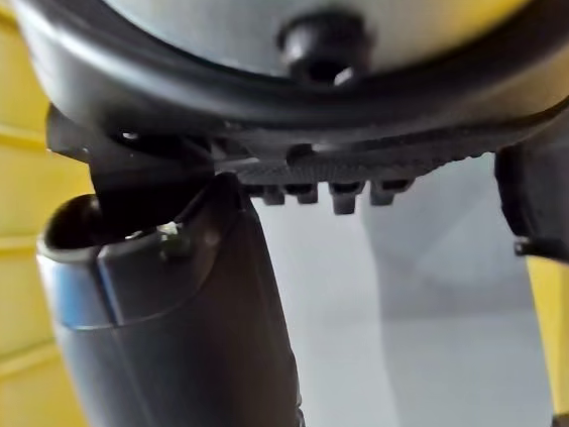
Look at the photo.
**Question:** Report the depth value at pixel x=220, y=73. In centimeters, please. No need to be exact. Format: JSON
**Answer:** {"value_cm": 6}

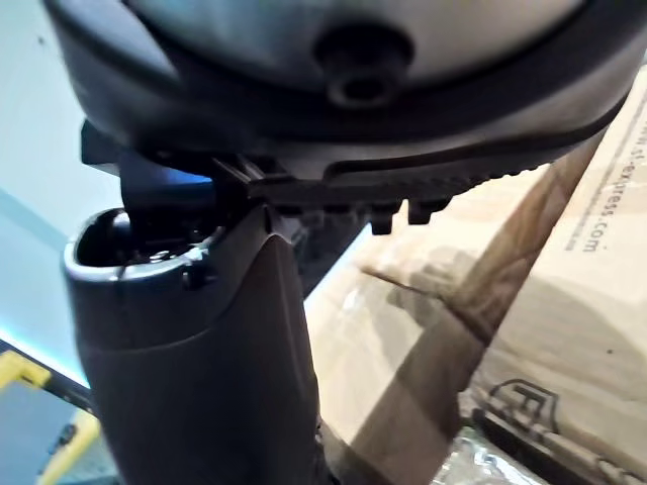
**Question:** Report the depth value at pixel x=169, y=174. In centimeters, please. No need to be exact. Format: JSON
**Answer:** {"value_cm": 7}

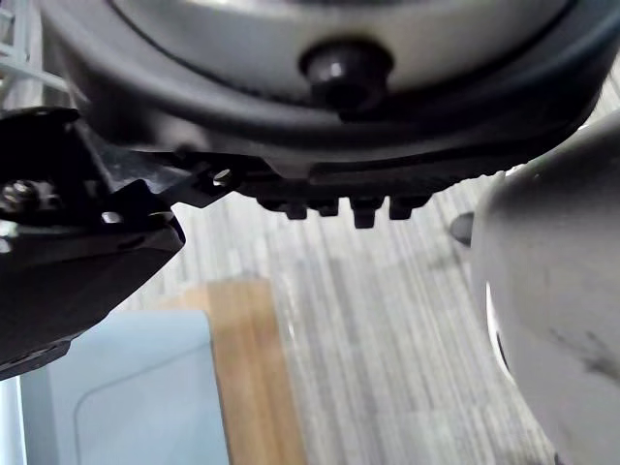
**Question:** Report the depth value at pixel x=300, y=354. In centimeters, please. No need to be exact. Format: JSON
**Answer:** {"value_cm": 81}

